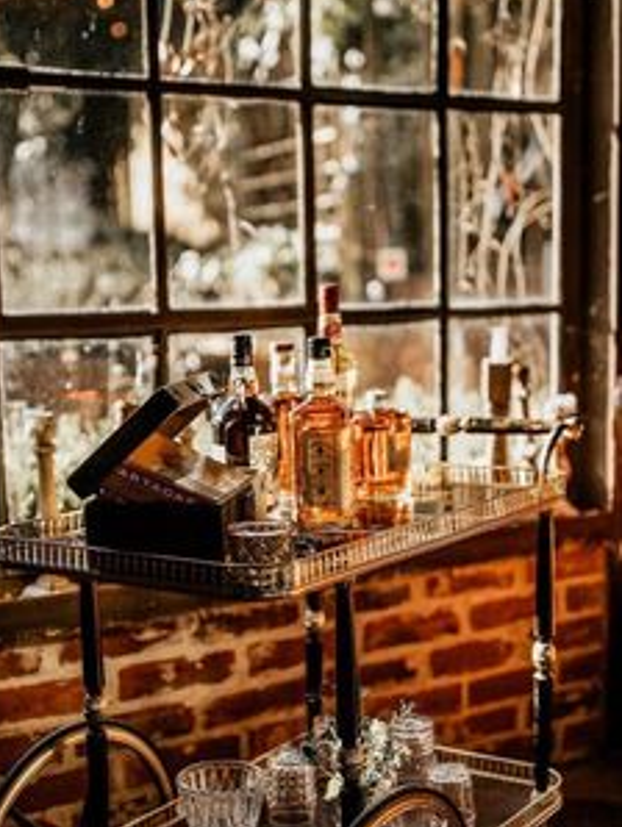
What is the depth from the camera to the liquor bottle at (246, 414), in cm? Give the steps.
Edges: (236, 334), (264, 515)
True size parallel to the image plane ≈ 27.6 cm
Apparent size = √((264 − 236)² + (515 − 334)²) = 183 px
Focal length ≈ 1380 px
Depth = focal length × true size / apparent size = 1380 × 27.6 / 183 = 208.1 cm
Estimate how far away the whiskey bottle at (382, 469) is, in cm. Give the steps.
Edges: (378, 396), (378, 526)
True size parallel to the image plane ≈ 20.8 cm
Apparent size = 526 − 396 = 130 px
Depth = focal length × true size / apparent size = 1380 × 20.8 / 130 = 220.8 cm
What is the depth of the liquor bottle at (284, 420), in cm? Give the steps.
Edges: (285, 342), (285, 512)
True size parallel to the image plane ≈ 27.0 cm
Apparent size = 512 − 342 = 170 px
Depth = focal length × true size / apparent size = 1380 × 27.0 / 170 = 219.2 cm
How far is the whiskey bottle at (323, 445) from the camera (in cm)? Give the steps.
Edges: (317, 336), (325, 532)
True size parallel to the image plane ≈ 28.1 cm
Apparent size = √((325 − 317)² + (532 − 336)²) = 196 px
Depth = focal length × true size / apparent size = 1380 × 28.1 / 196 = 197.8 cm
